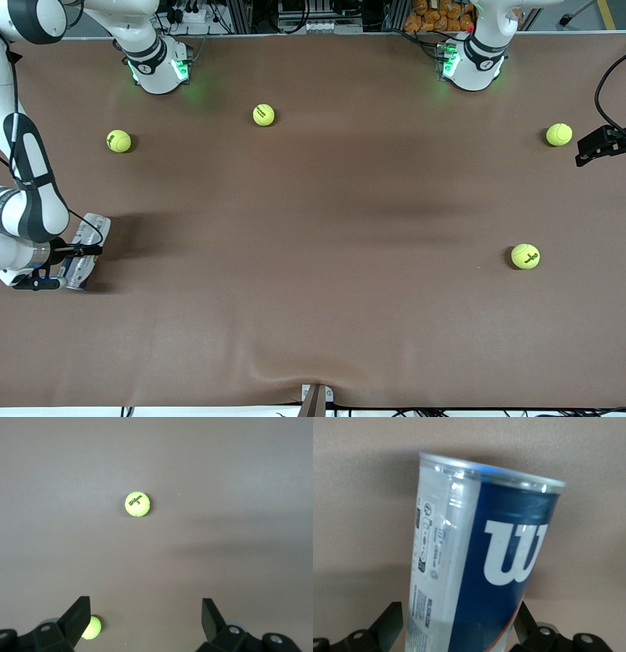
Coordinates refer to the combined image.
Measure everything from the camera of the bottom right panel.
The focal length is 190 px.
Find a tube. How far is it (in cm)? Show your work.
Location: (458, 623)
Endpoints: (412, 552), (535, 561)
Span in pixels = √((535 − 412)² + (561 − 552)²) = 123 px
True span ≈ 7.0 cm
Depth = focal length × true span / span in pixels = 190 × 7.0 / 123 = 10.8 cm
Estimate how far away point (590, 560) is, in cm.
15.0
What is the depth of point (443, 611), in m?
0.101
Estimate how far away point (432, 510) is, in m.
0.091
